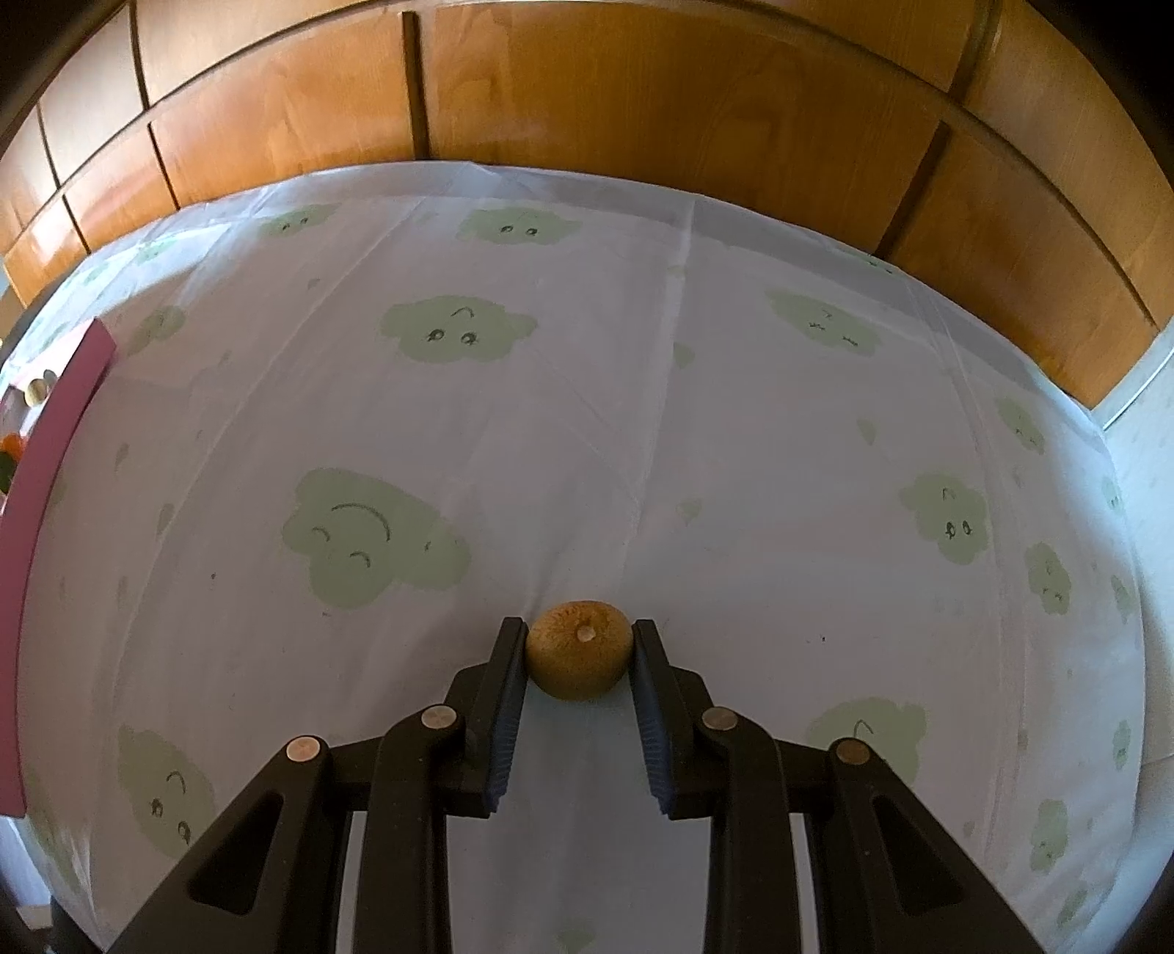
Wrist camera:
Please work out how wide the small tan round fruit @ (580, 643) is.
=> Roughly 2.6 cm.
